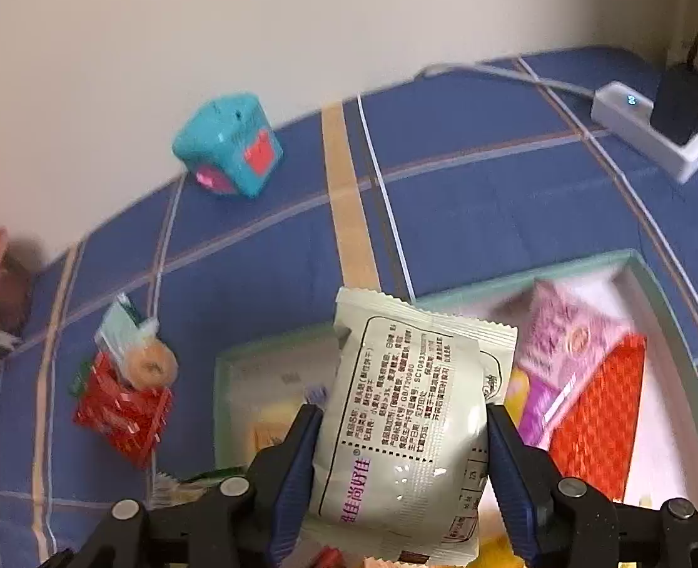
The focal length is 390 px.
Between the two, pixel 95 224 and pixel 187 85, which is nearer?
pixel 187 85

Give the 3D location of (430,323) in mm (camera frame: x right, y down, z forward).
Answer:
(26, 13, 123)

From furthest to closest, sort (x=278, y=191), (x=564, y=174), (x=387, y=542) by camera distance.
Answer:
1. (x=278, y=191)
2. (x=564, y=174)
3. (x=387, y=542)

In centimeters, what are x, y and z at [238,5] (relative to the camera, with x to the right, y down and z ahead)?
(-12.3, -28.6, 30.9)

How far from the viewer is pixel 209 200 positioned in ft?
1.308

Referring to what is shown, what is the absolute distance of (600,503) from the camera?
0.058 meters

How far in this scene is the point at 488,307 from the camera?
0.227 metres

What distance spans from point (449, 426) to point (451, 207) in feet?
0.716

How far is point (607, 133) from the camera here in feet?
0.926

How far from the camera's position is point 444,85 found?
0.380m

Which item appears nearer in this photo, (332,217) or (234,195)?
(332,217)

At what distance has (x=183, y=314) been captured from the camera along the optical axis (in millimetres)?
324

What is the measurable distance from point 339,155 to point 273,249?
0.378ft

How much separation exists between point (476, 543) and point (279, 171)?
36.5cm

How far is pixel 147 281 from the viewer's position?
366mm

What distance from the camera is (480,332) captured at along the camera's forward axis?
0.121 m

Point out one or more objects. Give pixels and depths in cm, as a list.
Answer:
- power strip (648,128): 23.9 cm
- pink pack (567,347): 17.1 cm
- red pack (605,410): 17.2 cm
